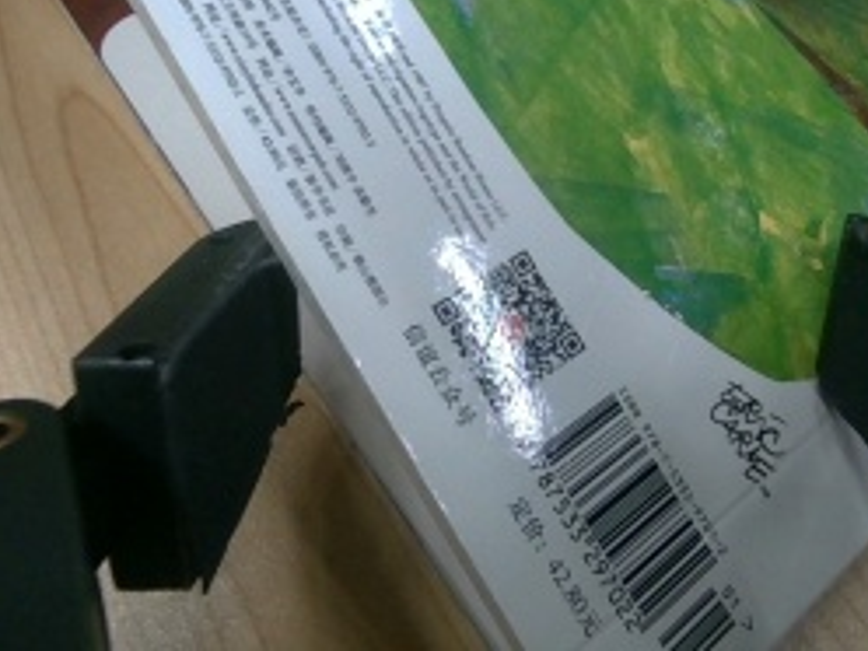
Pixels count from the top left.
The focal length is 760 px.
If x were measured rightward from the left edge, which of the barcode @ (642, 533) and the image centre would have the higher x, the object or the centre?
The object.

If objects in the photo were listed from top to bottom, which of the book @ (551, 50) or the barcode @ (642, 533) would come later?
The barcode.

